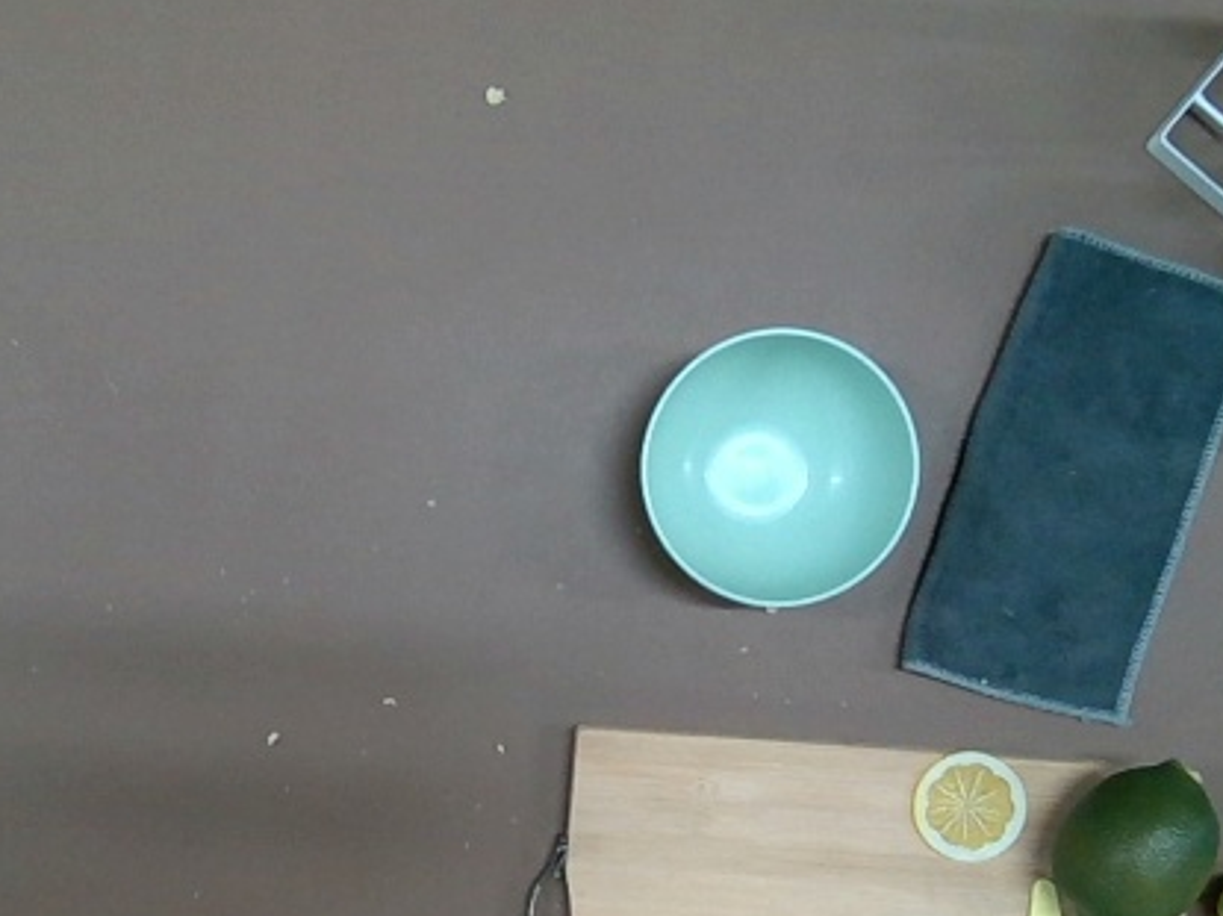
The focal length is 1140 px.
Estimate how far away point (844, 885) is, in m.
0.597
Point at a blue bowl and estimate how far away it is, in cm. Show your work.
Pixel: (779, 460)
Opposite edges: (643, 469), (917, 469)
Apparent size = 917 − 643 = 274 px
Real size ≈ 13.2 cm
Depth = focal length × real size / apparent size = 1140 × 13.2 / 274 = 54.9 cm
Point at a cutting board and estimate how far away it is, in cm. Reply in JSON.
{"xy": [735, 867], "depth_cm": 59.8}
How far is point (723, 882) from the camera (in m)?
0.599
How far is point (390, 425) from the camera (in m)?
0.600
